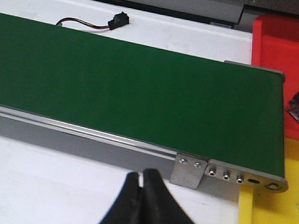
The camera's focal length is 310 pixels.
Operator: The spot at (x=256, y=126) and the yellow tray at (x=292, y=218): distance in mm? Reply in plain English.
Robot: Straight-line distance, the spot at (x=256, y=126) to the yellow tray at (x=292, y=218): 113 millimeters.
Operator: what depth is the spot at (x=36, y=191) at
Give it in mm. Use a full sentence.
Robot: The distance from the camera to the spot at (x=36, y=191) is 362 millimeters.
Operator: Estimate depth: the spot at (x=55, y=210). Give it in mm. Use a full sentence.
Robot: From where the picture was taken, the spot at (x=55, y=210) is about 350 millimeters away.
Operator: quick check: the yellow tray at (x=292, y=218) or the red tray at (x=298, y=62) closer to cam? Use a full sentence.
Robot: Between the yellow tray at (x=292, y=218) and the red tray at (x=298, y=62), the one closer to the camera is the yellow tray.
